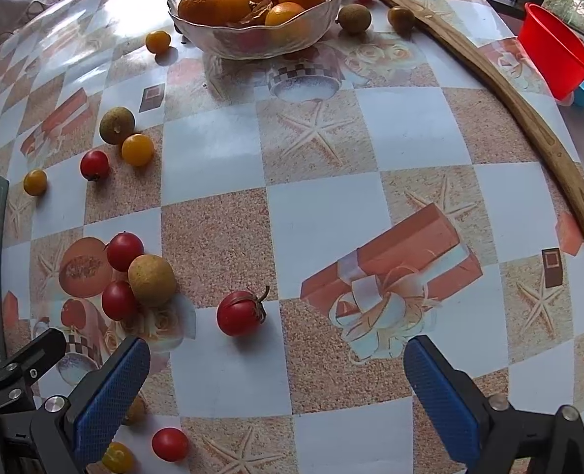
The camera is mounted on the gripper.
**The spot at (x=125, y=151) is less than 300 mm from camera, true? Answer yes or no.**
Yes

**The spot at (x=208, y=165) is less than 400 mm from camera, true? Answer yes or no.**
Yes

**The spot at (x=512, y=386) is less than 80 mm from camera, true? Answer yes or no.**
No

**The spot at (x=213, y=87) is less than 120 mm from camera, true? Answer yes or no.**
No

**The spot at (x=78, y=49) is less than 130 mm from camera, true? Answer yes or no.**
No

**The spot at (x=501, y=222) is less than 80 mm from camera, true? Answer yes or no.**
No

